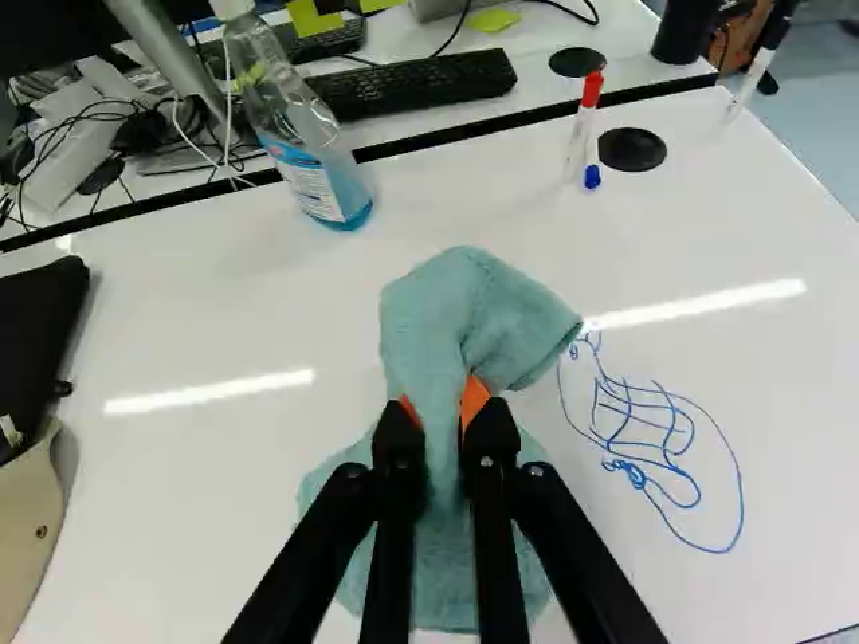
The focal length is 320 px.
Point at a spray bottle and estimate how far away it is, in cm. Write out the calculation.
Position in the image: (312, 148)
Endpoints: (256, 132), (317, 96)
Size in the image = √((317 − 256)² + (132 − 96)²) = 71 px
Real size ≈ 7.3 cm
Depth = focal length × real size / size in the image = 320 × 7.3 / 71 = 32.9 cm
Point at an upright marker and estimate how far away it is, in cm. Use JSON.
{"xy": [584, 128], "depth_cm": 35.3}
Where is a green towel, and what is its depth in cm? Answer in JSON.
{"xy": [463, 315], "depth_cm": 14.8}
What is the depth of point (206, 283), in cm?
40.9
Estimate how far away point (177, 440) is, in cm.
32.3
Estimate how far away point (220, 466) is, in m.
0.307
